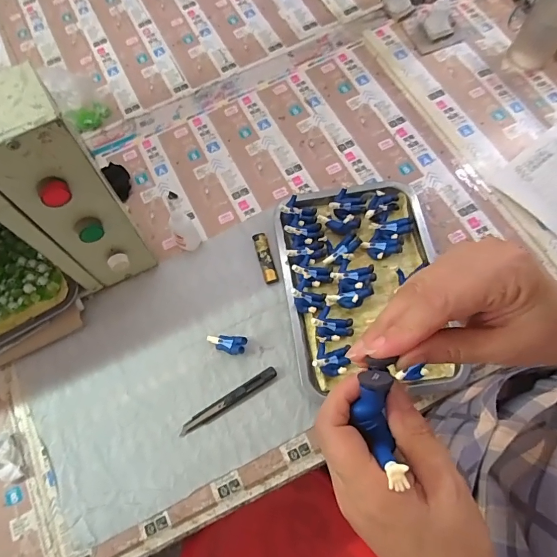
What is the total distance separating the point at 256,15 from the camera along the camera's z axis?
78.0cm

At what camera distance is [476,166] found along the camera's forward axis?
636 mm

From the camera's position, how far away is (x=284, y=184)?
0.64 m

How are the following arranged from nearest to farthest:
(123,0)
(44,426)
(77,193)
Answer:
(77,193), (44,426), (123,0)

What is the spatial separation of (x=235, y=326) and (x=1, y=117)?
0.35 metres

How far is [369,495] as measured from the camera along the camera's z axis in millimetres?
181

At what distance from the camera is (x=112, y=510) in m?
0.45

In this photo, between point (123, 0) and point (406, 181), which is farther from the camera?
point (123, 0)

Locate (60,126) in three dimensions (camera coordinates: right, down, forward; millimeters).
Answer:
(-187, -130, 334)

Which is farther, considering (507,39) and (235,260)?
(507,39)

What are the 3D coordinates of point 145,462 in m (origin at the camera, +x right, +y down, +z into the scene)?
(-0.167, 0.232, 0.476)

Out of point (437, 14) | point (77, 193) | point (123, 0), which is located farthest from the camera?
point (123, 0)

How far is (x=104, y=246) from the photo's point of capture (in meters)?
0.49

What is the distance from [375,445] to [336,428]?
0.072 ft

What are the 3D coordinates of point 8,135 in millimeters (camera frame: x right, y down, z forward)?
(-226, -119, 322)

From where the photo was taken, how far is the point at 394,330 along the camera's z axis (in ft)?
0.65

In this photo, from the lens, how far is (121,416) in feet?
1.64

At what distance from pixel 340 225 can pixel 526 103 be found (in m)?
0.40

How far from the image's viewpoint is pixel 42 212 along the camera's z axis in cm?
40.1

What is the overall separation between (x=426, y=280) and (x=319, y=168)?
0.48 m

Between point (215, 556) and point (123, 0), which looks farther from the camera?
point (123, 0)

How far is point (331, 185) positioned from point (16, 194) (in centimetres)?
43.1

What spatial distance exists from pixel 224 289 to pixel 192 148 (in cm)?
26.1
